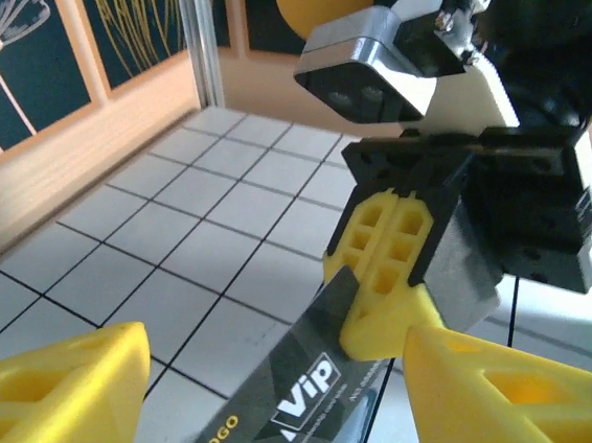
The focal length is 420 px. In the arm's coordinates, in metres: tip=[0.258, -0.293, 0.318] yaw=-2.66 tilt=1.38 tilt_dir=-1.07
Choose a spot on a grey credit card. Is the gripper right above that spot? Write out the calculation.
Grey credit card: at (304, 391)
Where the gripper would land: below the picture
Gap right in the picture: about 0.006 m
Gap up in the picture: about 0.020 m
Picture right, in the arm's axes = (cos(yaw), sin(yaw)) = (cos(-2.66), sin(-2.66)) = (-0.886, -0.463)
Picture up, in the arm's axes = (-sin(yaw), cos(yaw)) = (0.463, -0.886)
Move = gap right * picture right + gap up * picture up = 0.006 * (-0.886, -0.463) + 0.020 * (0.463, -0.886) = (0.004, -0.020) m
Goal = tip + move = (0.258, -0.293) + (0.004, -0.020) = (0.262, -0.313) m
Length of the move = sqrt(0.004^2 + (-0.020)^2) = 0.02040 m
Lined up (within 0.02 m)? 0.02040 >= 0.02, so no
